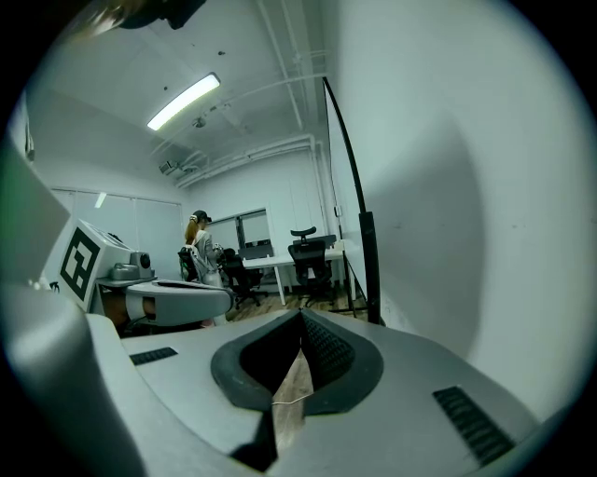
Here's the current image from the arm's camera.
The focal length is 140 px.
Prompt: What depth does the camera see point (173, 249) at? Measure in m. Answer in a sentence.
Response: The distance between the lens and point (173, 249) is 2.69m.

Prompt: Estimate the camera's range to point (182, 180). Measure in m. Answer in a sentence.
Response: The z-distance from the camera to point (182, 180) is 2.78m.

Prompt: Calculate the distance from point (320, 280) to point (180, 232). Measure in m. Answer in a sentence.
Response: Measured in 3D, the distance from point (320, 280) to point (180, 232) is 3.55m.

Prompt: Is point (320, 280) or is point (232, 193) the farther one from the camera? Answer in a sentence.
Response: As for point (320, 280) and point (232, 193), the farther away is point (232, 193).

Prompt: Compute the depth of point (230, 167) in camera coordinates. Measure in m. Answer in a sentence.
Response: Measured from the camera, point (230, 167) is 2.70m away.

Prompt: what depth is point (180, 232) at
Measure in m. Answer in a sentence.
Response: The camera is separated from point (180, 232) by 2.94m.

Prompt: What's the camera depth reading for point (278, 228)? Measure in m. Answer in a sentence.
Response: The depth of point (278, 228) is 2.83m.

Prompt: What is the true 3D distance from point (173, 249) to point (230, 167)? Measure in m. Answer in a sentence.
Response: From point (173, 249) to point (230, 167) it is 2.37m.

